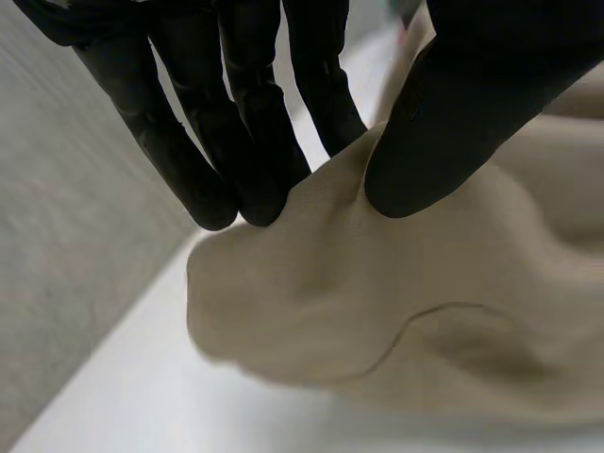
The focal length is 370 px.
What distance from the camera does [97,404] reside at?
1.463ft

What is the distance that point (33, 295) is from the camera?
0.484 metres

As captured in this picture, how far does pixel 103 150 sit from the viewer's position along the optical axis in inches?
21.26

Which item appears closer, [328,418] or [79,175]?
[328,418]

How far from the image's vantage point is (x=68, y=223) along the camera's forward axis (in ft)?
1.676

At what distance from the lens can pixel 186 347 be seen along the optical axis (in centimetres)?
44.1

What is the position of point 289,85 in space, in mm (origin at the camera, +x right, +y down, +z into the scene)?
(-29, -308, 789)

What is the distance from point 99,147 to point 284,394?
1.441 feet

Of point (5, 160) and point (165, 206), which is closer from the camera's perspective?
point (5, 160)

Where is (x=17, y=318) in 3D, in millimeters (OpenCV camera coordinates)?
(-367, 115, 472)

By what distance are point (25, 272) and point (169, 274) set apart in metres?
0.185

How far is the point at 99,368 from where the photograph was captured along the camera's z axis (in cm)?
49.7

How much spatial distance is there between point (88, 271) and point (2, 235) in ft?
0.362

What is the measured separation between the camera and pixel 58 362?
0.505m

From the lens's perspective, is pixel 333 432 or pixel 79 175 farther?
pixel 79 175

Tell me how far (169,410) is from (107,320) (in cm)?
22.8

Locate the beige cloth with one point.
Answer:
(377,302)

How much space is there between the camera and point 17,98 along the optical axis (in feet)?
1.535
